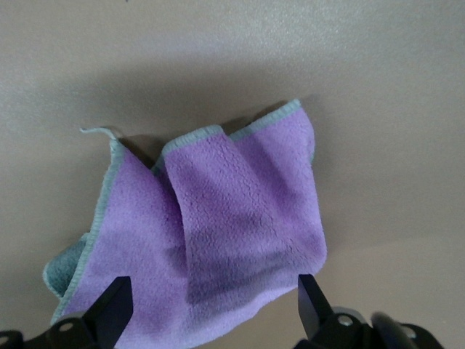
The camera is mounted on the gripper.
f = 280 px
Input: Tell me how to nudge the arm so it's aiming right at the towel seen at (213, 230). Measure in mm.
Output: 1 millimeter to the left and 30 millimeters up
